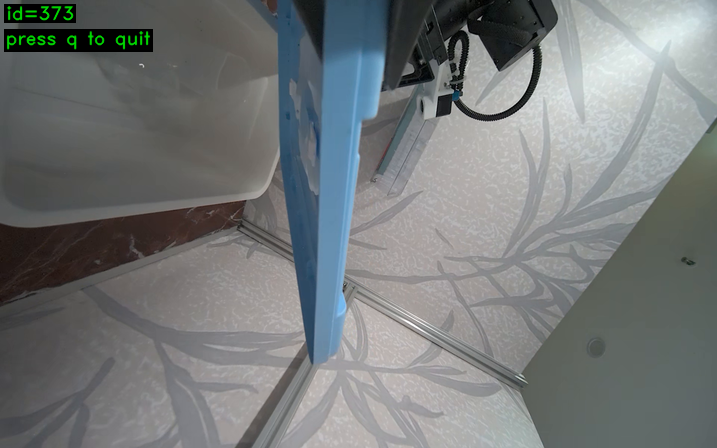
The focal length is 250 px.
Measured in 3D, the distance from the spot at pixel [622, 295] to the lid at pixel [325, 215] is 77.2 centimetres.
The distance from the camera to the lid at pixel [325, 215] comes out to 8.4 centimetres.
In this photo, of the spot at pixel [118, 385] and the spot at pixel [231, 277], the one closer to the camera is the spot at pixel [118, 385].
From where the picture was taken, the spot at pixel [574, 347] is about 62.1 centimetres away.
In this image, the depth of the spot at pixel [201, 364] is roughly 41.9 centimetres.
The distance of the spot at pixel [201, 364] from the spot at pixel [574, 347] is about 81.3 centimetres.
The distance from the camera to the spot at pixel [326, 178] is 7.7 centimetres.
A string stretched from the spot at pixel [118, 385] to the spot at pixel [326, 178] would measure 48.6 centimetres.
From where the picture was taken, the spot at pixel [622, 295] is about 56.4 centimetres away.
